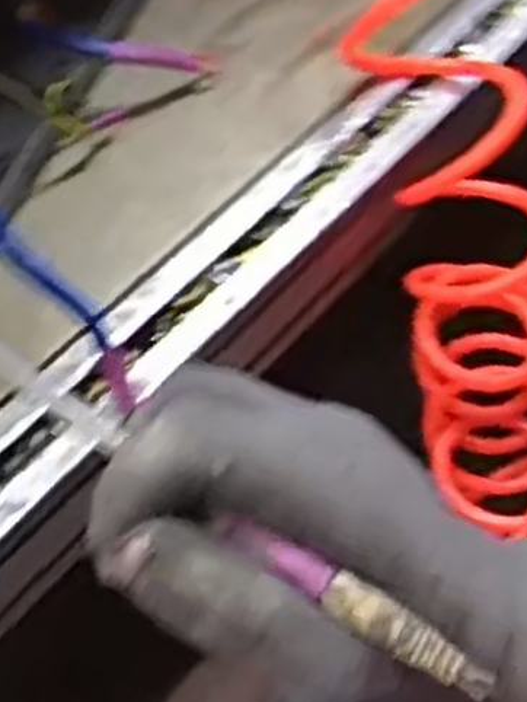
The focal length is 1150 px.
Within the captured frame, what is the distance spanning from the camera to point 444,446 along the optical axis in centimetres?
61.3

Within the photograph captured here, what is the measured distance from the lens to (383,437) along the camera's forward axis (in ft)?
1.069

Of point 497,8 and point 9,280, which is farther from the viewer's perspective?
point 497,8

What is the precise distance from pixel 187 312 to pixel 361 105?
14.6cm

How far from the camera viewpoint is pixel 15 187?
1.615 feet

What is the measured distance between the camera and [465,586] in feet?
0.990

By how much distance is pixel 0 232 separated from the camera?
44.1 cm

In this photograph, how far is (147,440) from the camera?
11.03 inches

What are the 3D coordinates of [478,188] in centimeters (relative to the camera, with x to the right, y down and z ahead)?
(10.4, -8.0, 57.1)

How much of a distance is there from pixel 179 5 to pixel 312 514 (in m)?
0.399

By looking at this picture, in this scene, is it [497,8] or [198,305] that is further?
[497,8]

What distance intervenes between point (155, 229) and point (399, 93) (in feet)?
0.457

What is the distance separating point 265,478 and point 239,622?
33 millimetres

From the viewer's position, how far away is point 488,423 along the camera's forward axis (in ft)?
1.993

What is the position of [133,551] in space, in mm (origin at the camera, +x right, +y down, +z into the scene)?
(-31, 46, 272)

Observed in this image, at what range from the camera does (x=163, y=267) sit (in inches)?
19.14

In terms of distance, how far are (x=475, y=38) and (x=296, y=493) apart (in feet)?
1.217

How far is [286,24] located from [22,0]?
5.29 inches

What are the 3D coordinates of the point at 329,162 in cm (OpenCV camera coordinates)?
(3.0, -8.8, 53.1)

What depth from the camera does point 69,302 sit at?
439mm
